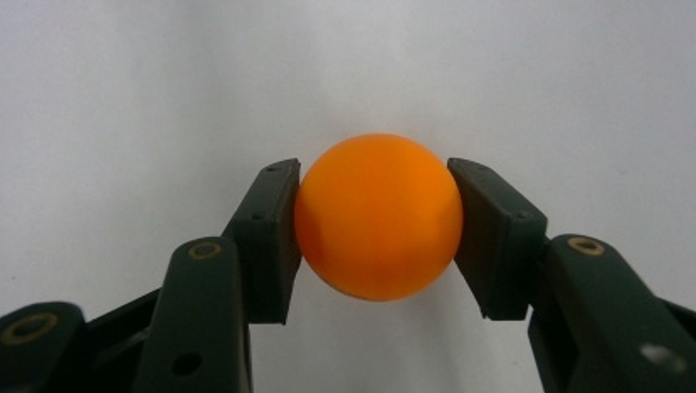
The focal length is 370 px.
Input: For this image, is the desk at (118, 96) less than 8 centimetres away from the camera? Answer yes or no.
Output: No.
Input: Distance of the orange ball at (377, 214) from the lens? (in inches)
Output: 3 inches.
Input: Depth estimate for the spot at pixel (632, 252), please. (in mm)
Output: 122 millimetres.
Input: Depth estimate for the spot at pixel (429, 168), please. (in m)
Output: 0.09 metres.
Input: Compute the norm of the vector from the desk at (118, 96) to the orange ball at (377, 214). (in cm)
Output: 11 centimetres.
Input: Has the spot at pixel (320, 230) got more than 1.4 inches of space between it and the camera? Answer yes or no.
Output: Yes.
